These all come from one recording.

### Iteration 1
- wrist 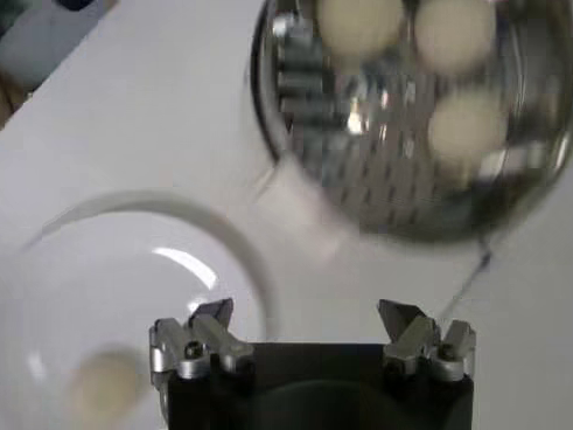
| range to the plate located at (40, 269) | 433 millimeters. |
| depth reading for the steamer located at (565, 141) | 341 millimeters. |

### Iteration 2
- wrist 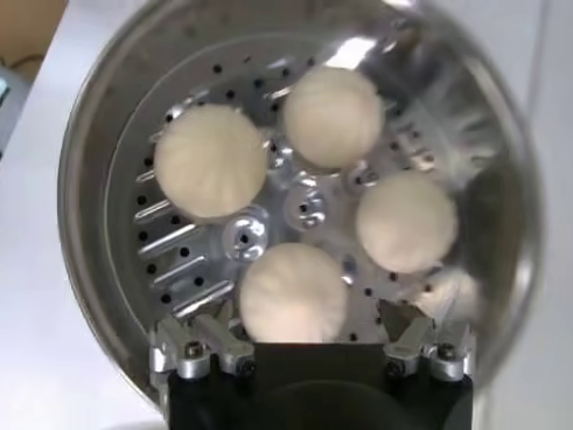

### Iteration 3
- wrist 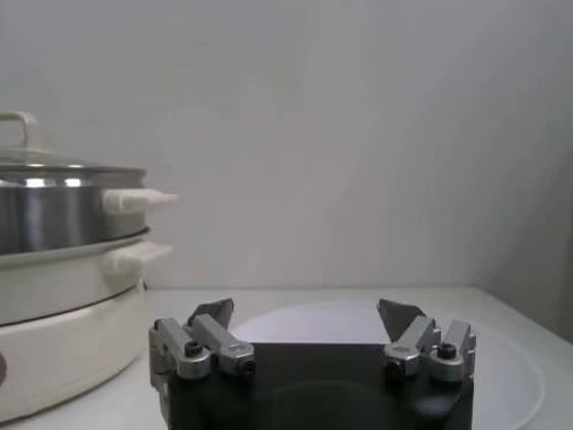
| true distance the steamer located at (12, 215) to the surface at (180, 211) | 424 millimeters. |
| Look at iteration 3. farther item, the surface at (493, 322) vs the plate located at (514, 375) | The surface at (493, 322). |
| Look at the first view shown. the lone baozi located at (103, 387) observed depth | 462 millimeters. |
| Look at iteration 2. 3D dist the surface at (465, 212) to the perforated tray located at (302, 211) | 123 millimeters. |
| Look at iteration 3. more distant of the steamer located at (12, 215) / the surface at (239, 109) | The surface at (239, 109). |
